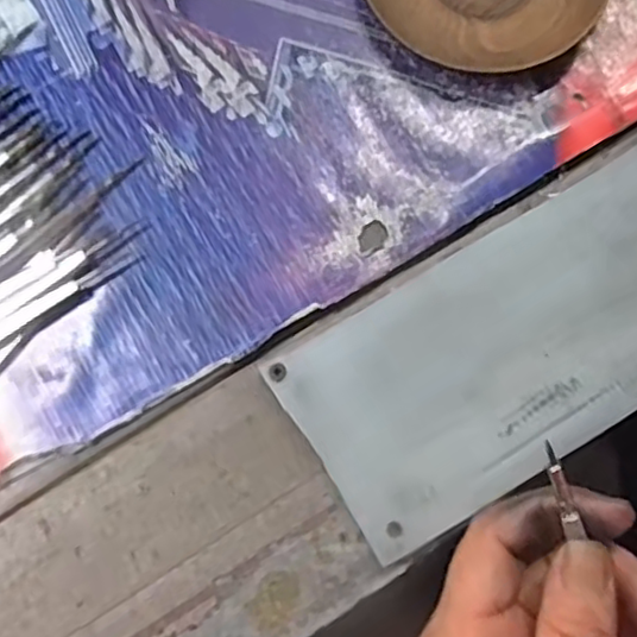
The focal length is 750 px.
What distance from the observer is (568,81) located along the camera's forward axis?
0.332 metres

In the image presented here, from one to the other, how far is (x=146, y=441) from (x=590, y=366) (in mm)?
186

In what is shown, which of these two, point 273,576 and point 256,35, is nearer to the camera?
point 273,576

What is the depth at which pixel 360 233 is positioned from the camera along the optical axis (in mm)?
329

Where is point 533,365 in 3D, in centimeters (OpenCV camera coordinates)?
(9.0, 1.9, 30.8)

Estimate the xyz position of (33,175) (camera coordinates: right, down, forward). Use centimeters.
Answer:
(-12.4, -6.4, 34.1)

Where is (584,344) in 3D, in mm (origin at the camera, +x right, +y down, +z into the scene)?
(112, 11, 308)

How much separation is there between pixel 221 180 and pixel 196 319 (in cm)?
6.3

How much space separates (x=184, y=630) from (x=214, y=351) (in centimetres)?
10.8

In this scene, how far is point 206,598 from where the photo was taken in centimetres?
31.4

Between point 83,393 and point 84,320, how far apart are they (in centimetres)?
3.1

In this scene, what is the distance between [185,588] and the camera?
31.4cm

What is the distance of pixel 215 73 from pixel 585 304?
0.650ft

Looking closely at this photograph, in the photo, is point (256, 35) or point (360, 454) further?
point (256, 35)

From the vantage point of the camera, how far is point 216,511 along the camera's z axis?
0.318 metres

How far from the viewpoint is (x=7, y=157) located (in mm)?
342

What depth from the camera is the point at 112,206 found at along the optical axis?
34.0 centimetres

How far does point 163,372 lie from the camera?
0.325 meters

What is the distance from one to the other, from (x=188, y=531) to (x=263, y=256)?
0.382 feet

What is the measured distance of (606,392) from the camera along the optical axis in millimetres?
302
